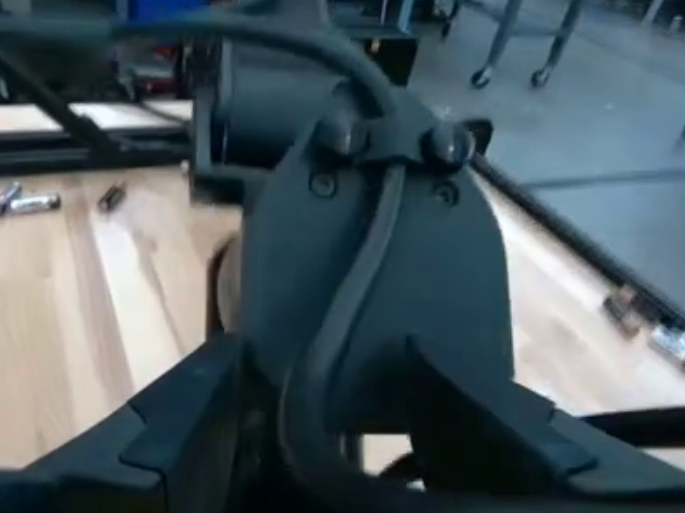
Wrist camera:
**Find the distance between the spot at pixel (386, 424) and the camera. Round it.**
11 centimetres

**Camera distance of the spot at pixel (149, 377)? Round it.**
43 centimetres

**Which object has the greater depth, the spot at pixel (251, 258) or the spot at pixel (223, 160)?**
the spot at pixel (223, 160)

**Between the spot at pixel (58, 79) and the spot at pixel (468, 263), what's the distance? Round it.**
287 centimetres

